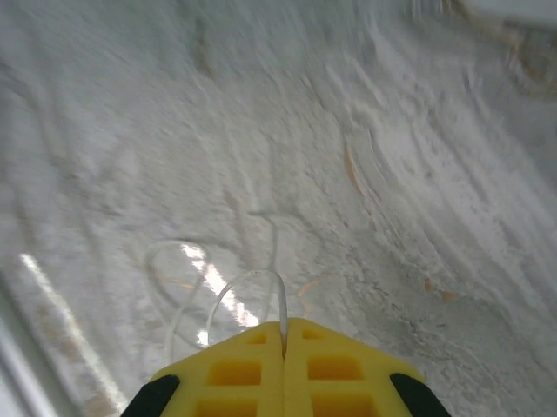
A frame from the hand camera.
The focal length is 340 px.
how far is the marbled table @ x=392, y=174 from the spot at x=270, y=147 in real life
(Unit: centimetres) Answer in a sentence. The direct distance between the spot at x=270, y=147 and the marbled table @ x=392, y=174 works out to 5.5 cm.
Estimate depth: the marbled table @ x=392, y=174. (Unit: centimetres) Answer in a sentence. From the lens, the marbled table @ x=392, y=174 is about 14.1 cm away.
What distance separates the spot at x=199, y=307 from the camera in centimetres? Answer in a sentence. The spot at x=199, y=307 appears at a camera distance of 15.8 cm.
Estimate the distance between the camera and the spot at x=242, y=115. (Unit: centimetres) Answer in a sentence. Looking through the camera, the spot at x=242, y=115 is about 16.2 cm away.
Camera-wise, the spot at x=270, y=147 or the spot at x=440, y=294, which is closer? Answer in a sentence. From the camera's viewpoint, the closer of the spot at x=270, y=147 and the spot at x=440, y=294 is the spot at x=440, y=294.
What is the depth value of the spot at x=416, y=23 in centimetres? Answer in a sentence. Relative to the camera, the spot at x=416, y=23 sits at a depth of 14.4 cm.
